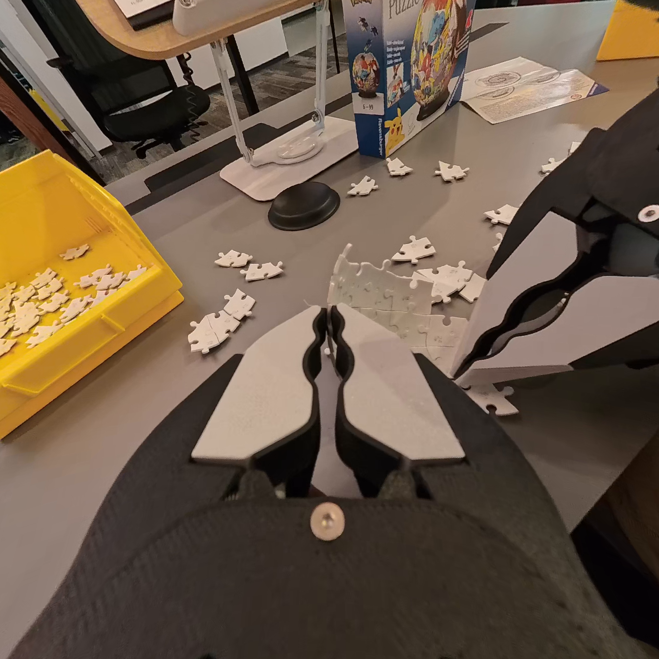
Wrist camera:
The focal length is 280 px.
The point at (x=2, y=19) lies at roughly 2221mm from the camera.
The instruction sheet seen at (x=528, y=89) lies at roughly 403mm from the camera.
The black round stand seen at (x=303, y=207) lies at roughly 321mm from the camera.
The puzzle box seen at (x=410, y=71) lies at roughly 327mm from the camera.
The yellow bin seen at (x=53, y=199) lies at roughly 364mm from the camera.
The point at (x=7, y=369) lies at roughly 204mm from the camera.
